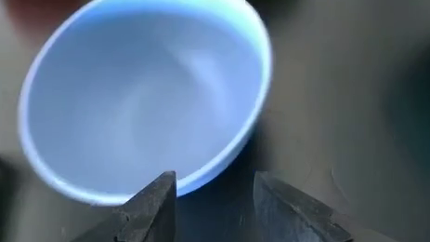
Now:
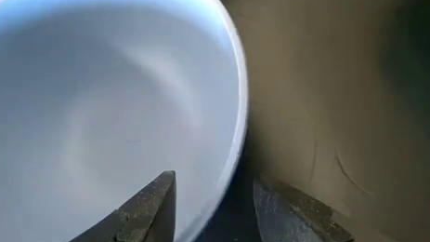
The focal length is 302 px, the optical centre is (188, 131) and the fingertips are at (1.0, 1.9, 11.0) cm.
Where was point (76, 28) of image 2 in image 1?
[148, 29]
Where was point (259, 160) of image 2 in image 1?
[263, 159]
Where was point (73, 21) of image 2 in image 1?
[148, 24]
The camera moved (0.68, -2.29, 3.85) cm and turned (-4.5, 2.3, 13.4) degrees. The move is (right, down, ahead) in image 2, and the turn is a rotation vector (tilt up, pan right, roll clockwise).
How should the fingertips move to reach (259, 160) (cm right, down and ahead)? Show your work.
Same point in image 1: (263, 159)
Lens distortion: small
Corrected for the turn = (263, 159) rotated by (4.5, -2.3, -13.4) degrees = (252, 119)
Parallax in y = 119 - 160 = -41 px
Pixels from centre = 119 - 131 = -12 px
Depth = (focal length × move down - pixels from centre × move ahead) / parallax = (302 × (-2.29) - (-12) × 3.85) / (-41) = (-691.58 - (-46.2)) / (-41) = -645.38 / (-41) = 15.7 cm
Right of the camera = (x - centre x) × depth / focal length = (259 - 188) × 15.7 / 302 = 3.7 cm
Down from the camera = (y - centre y) × depth / focal length = (160 - 131) × 15.7 / 302 = 1.5 cm
From the fingertips = (right, down, depth) - fingertips = (3.7, 1.5, 15.7) - (1.0, 1.9, 11.0) = (2.7, -0.4, 4.7) cm
Would closing now pinch that exact spot? no
